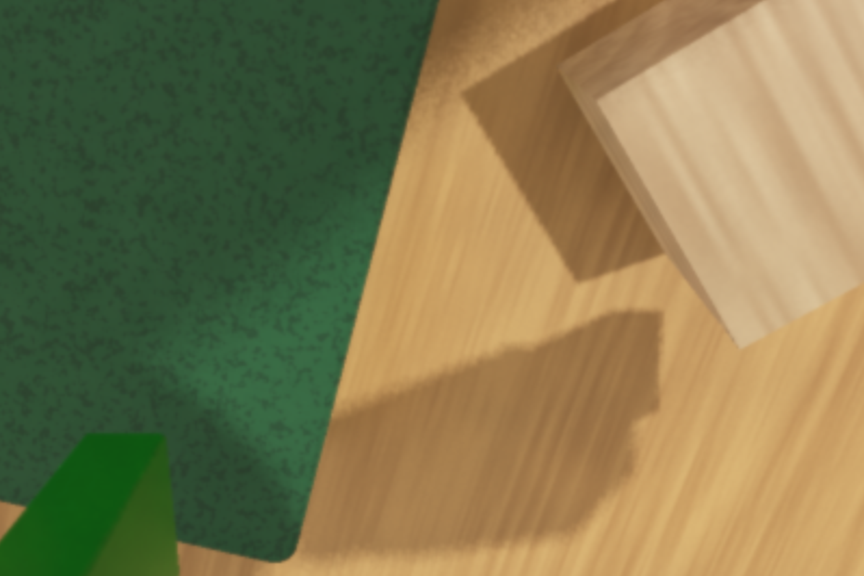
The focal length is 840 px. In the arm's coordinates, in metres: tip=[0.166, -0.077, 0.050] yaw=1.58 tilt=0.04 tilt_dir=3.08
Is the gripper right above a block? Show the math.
Block: pixel (789, 126)
Going straight down, the gripper lands at: (502, 314)
Error right in the image ≈ 0.031 m
Error up in the image ≈ 0.040 m
Image right, in the arm's axes = (cos(yaw), sin(yaw)) = (cos(1.58), sin(1.58)) = (-0.009, 1.000)
Image up, in the arm's axes = (-sin(yaw), cos(yaw)) = (-1.000, -0.009)
Move = error right × image right + error up × image up = 0.031 × (-0.009, 1.000) + 0.040 × (-1.000, -0.009) = (-0.040, 0.031) m
Target = tip + move = (0.166, -0.077) + (-0.040, 0.031) = (0.126, -0.046) m
Distance to move = √((-0.040)² + 0.031²) = 0.051 m
Lined up (within 0.02 m)? 0.051 ≥ 0.02, so no
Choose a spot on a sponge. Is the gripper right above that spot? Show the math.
Sponge: pixel (128, 115)
Going straight down, the gripper lands at: (502, 314)
Error right in the image ≈ -0.051 m
Error up in the image ≈ 0.039 m
Image right, in the arm's axes = (cos(yaw), sin(yaw)) = (cos(1.58), sin(1.58)) = (-0.009, 1.000)
Image up, in the arm's axes = (-sin(yaw), cos(yaw)) = (-1.000, -0.009)
Move = error right × image right + error up × image up = -0.051 × (-0.009, 1.000) + 0.039 × (-1.000, -0.009) = (-0.039, -0.051) m
Target = tip + move = (0.166, -0.077) + (-0.039, -0.051) = (0.127, -0.128) m
Distance to move = √((-0.039)² + (-0.051)²) = 0.064 m
Lined up (within 0.02 m)? 0.064 ≥ 0.02, so no
